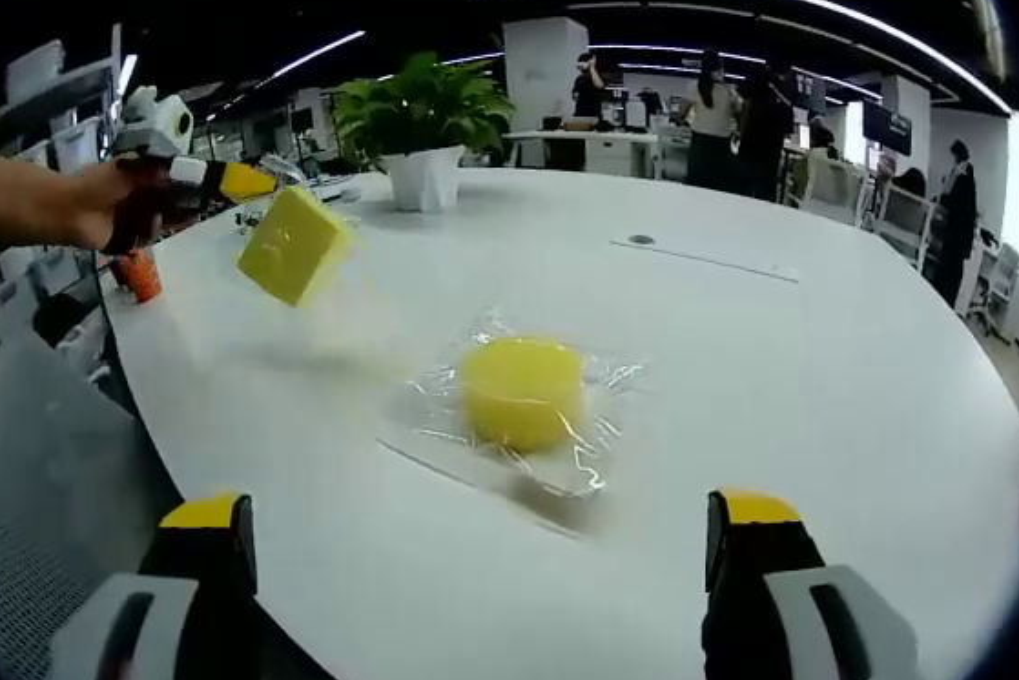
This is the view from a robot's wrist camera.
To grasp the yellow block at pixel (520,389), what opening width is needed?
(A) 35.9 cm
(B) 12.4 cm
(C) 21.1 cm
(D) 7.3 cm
(D)
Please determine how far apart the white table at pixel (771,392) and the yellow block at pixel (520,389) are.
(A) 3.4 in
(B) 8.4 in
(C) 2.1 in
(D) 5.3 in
(B)
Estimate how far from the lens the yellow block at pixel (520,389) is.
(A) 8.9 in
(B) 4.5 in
(A)
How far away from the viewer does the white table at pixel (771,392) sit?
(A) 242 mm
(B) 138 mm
(A)
